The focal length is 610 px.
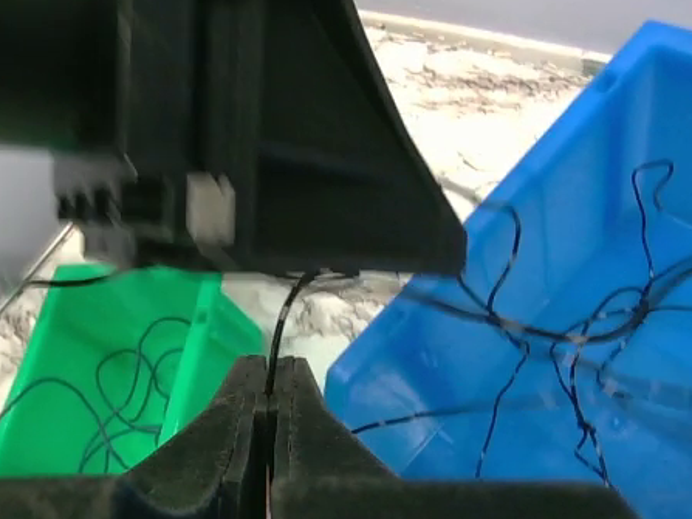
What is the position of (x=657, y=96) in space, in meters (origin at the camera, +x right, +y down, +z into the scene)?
(0.134, -0.070, 0.275)

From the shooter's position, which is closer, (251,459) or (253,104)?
(251,459)

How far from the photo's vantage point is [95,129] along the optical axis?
10.4cm

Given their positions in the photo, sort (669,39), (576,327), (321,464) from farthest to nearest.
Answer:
(576,327)
(669,39)
(321,464)

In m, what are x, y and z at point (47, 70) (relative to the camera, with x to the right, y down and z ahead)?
(-0.047, -0.030, 0.093)

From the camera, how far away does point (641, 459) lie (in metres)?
0.282

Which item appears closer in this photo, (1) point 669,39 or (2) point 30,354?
(1) point 669,39

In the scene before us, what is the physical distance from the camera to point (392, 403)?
0.262 m

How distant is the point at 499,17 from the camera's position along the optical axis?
0.444 meters

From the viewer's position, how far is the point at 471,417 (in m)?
0.308

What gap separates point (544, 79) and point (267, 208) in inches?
13.61

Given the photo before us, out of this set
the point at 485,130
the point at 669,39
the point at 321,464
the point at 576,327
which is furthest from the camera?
the point at 485,130

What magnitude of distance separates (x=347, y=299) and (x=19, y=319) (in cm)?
27.6

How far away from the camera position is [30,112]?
0.317 ft

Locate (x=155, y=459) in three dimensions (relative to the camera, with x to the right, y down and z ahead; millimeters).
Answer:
(-26, 28, 81)

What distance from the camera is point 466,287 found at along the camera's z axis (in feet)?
0.849

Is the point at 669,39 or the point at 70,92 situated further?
the point at 669,39

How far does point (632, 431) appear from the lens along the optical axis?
0.947 ft

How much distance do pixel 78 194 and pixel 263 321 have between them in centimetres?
26.9

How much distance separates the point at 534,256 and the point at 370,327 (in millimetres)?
96

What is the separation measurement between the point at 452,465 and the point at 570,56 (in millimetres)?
284

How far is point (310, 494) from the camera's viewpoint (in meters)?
0.032

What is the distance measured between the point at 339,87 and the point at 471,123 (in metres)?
0.299
